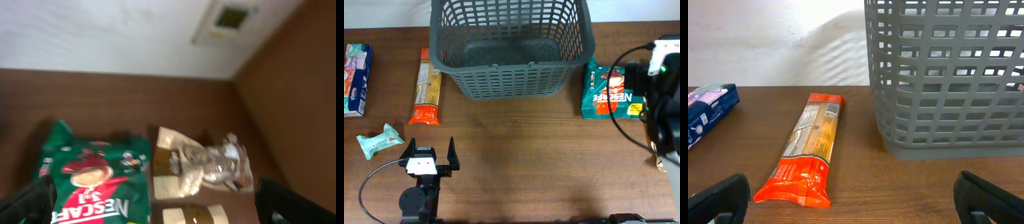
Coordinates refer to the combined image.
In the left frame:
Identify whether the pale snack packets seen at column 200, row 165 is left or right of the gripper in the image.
right
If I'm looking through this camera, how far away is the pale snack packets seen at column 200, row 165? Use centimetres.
44
